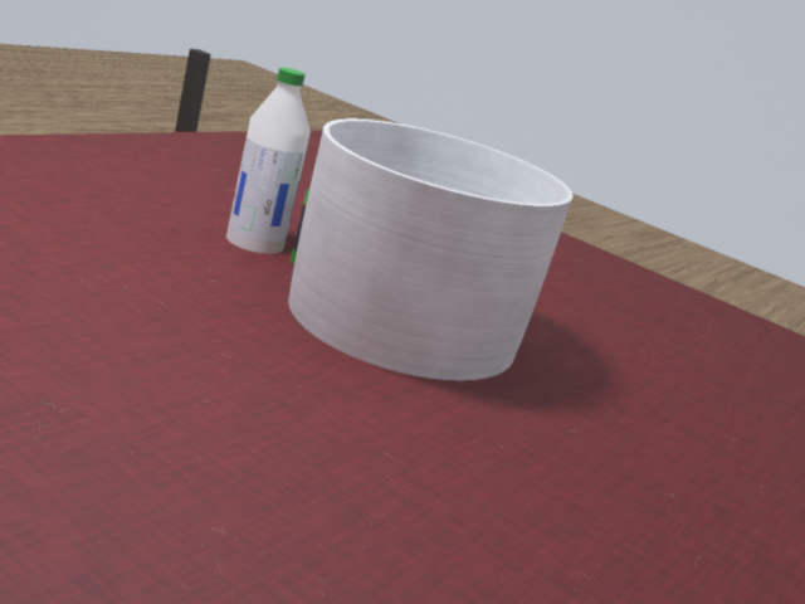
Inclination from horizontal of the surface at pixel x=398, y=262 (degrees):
89
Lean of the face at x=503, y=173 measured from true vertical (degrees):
0
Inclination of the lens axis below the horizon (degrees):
20
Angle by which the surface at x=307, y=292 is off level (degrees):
87
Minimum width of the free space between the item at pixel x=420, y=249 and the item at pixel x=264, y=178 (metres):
0.068
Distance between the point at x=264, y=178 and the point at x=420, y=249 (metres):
0.292
